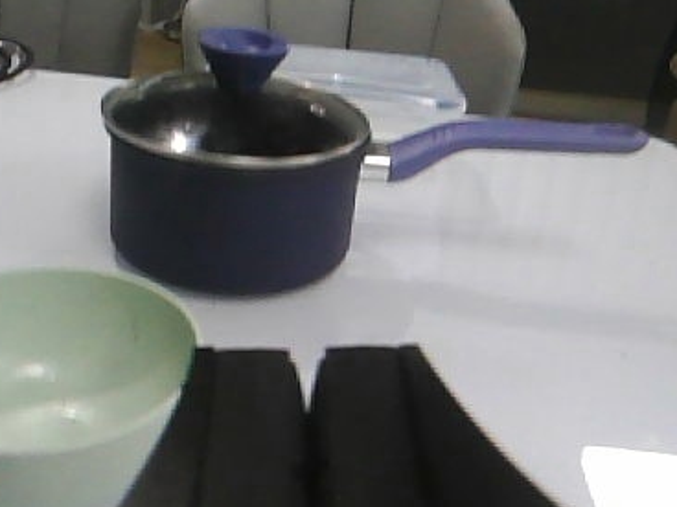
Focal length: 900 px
The picture puts point x=205, y=283 at a depth of 55 cm.
The picture puts point x=376, y=414 at a depth of 11 cm.
The picture puts point x=486, y=217 at a depth of 71 cm.
